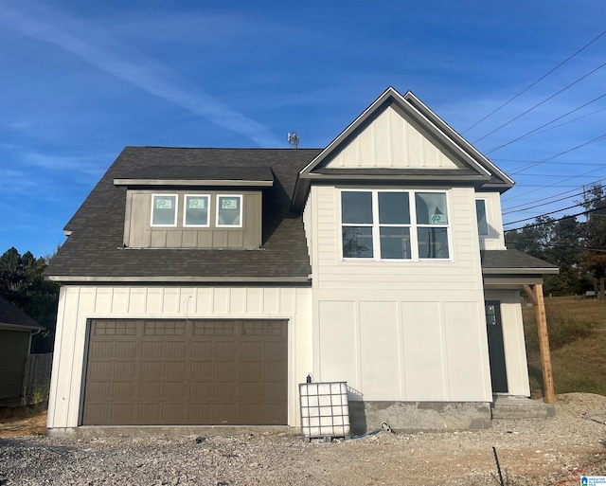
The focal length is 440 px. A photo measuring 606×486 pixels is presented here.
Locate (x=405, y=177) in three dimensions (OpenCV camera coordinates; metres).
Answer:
(2.38, -1.51, 10.27)

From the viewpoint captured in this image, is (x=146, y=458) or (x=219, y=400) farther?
(x=219, y=400)

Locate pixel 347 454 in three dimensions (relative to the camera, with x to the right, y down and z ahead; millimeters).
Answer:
(775, 3639, 7648)

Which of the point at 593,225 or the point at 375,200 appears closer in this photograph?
the point at 375,200

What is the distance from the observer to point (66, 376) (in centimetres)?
982

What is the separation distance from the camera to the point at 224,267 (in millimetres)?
10469

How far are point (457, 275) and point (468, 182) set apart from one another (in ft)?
7.38

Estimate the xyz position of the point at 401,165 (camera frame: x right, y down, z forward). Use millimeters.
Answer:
(2336, -1851, 10578)

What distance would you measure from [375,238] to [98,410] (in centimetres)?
724

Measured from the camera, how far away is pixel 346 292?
994 cm

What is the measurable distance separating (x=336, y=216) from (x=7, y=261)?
19063 mm

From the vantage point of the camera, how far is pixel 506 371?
11.4 m

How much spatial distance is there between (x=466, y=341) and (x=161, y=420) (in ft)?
22.7

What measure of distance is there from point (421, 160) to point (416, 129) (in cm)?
82

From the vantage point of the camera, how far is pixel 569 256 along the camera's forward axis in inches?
1711

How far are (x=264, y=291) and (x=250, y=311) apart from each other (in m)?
0.56

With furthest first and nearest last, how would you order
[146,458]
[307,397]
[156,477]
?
[307,397]
[146,458]
[156,477]

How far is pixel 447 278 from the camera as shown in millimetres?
10062

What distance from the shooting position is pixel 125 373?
999cm

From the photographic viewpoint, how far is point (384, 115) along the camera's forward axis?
35.6 feet

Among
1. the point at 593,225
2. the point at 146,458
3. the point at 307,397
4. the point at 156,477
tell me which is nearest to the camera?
the point at 156,477

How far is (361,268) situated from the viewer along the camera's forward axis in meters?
10.1

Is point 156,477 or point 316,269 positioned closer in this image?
point 156,477
